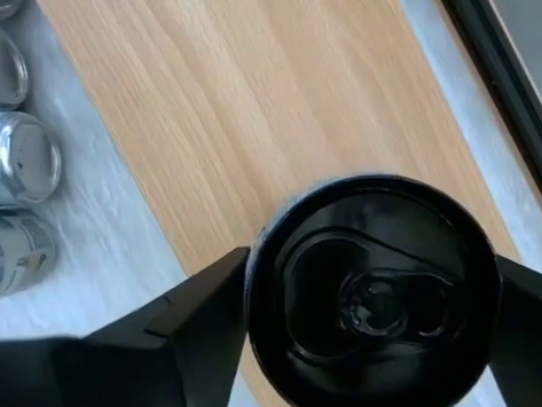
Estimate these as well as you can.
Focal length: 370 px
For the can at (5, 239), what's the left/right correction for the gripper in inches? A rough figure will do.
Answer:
Left: 8 inches.
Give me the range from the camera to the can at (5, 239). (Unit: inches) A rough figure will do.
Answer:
Around 9 inches.
